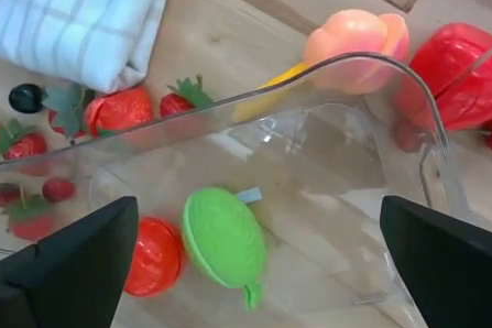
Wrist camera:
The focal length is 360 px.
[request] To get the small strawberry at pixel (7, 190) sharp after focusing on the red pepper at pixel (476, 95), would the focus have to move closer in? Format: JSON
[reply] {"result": "no"}
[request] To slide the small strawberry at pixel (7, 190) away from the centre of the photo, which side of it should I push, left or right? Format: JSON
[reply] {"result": "right"}
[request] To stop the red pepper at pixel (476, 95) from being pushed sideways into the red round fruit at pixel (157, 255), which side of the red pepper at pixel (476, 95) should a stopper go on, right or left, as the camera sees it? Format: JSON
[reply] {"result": "left"}
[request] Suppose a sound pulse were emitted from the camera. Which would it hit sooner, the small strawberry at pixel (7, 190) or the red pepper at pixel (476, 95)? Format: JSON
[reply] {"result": "the red pepper"}
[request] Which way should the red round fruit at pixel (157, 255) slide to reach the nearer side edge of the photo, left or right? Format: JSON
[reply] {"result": "left"}
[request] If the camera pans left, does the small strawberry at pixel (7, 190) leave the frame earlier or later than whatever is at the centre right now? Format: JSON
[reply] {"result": "later"}
